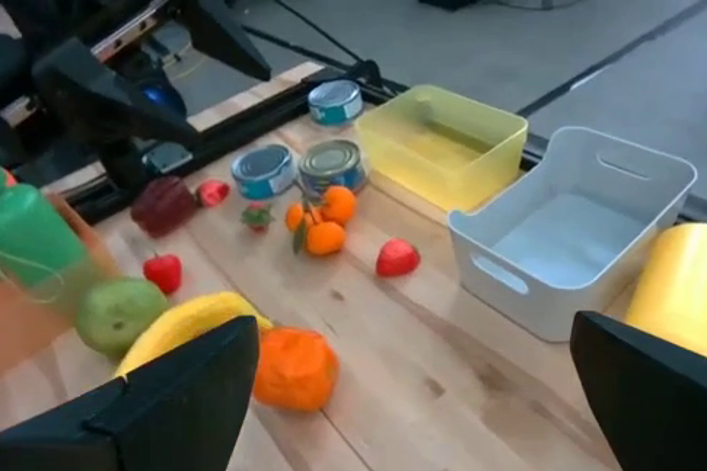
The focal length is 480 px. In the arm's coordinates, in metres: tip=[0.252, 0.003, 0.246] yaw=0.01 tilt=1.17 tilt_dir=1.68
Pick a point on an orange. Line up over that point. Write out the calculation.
Orange: at (295, 369)
Spot straight below the gripper: below the picture
Error right in the picture ~ -0.124 m
Error up in the picture ~ 0.133 m
Picture right, in the arm's axes = (cos(yaw), sin(yaw)) = (cos(0.01), sin(0.01)) = (1.000, 0.010)
Picture up, in the arm's axes = (-sin(yaw), cos(yaw)) = (-0.010, 1.000)
Move = error right * picture right + error up * picture up = -0.124 * (1.000, 0.010) + 0.133 * (-0.010, 1.000) = (-0.125, 0.132) m
New position = tip + move = (0.252, 0.003) + (-0.125, 0.132) = (0.127, 0.135) m
Distance to move = sqrt((-0.125)**2 + 0.132**2) = 0.182 m
Already lined up (within 0.02 m)? 0.182 >= 0.02, so no
